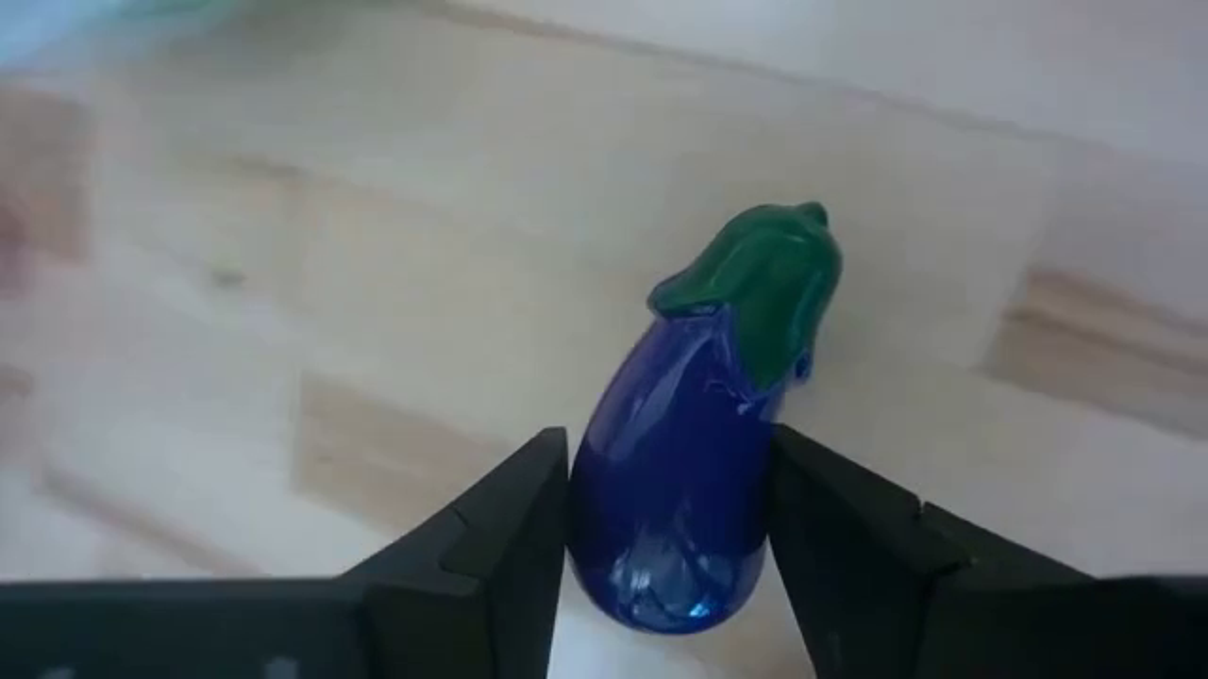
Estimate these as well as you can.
Question: i need the depth for the green cap
Answer: 86 millimetres or so.

Question: the purple eggplant, width
Answer: Best guess: 25 millimetres.

Question: Give me a length estimate for the purple eggplant.
Answer: That's around 66 millimetres.

